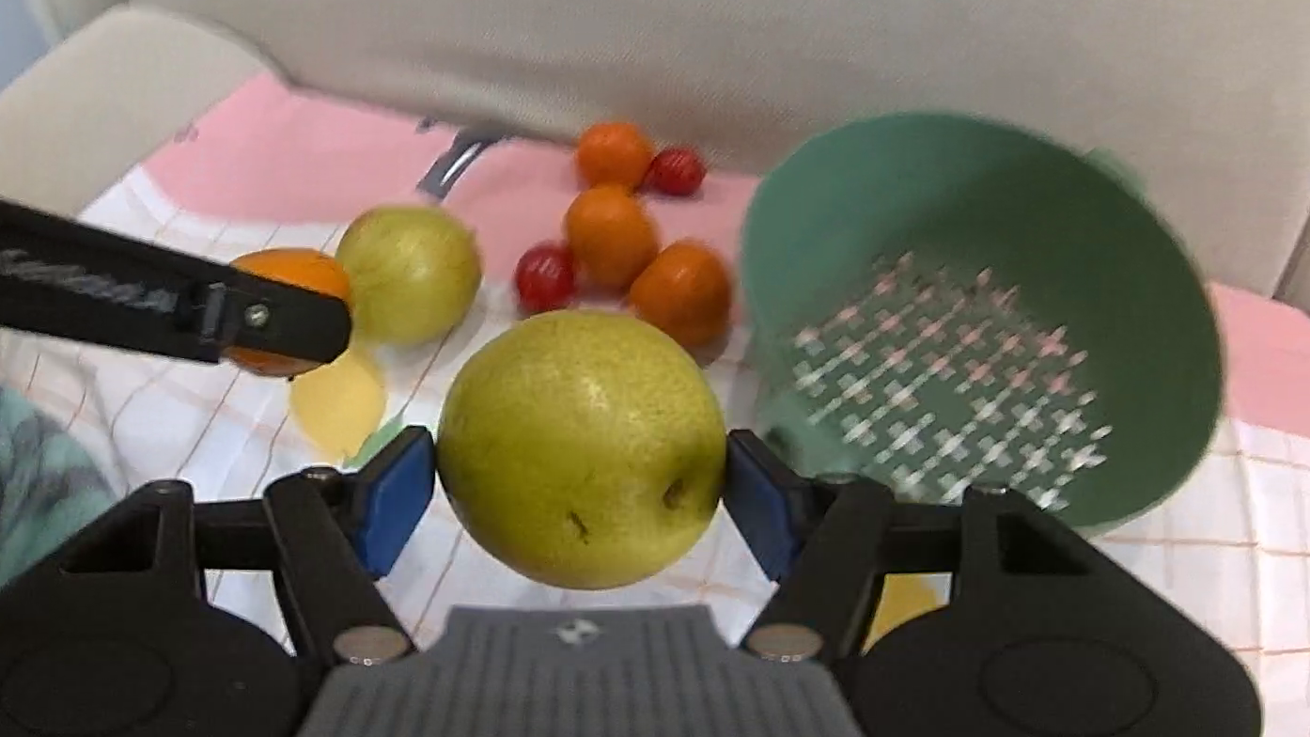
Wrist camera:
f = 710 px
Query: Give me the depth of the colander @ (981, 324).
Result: ~29.8 centimeters
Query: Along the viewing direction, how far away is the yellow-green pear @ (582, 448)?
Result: ~11.5 centimeters
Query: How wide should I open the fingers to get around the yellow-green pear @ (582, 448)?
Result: ~5.3 centimeters
